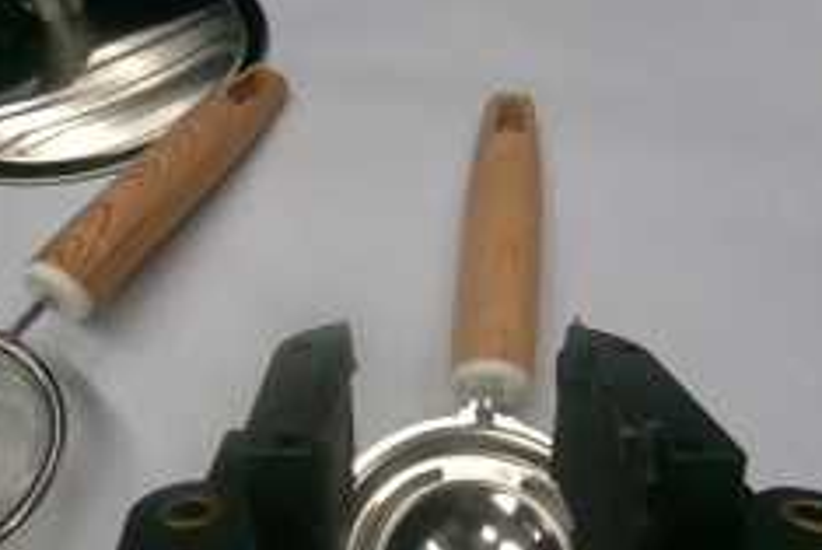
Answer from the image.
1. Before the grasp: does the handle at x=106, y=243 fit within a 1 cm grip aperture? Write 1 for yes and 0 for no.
0
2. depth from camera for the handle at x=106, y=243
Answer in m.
Roughly 0.21 m.
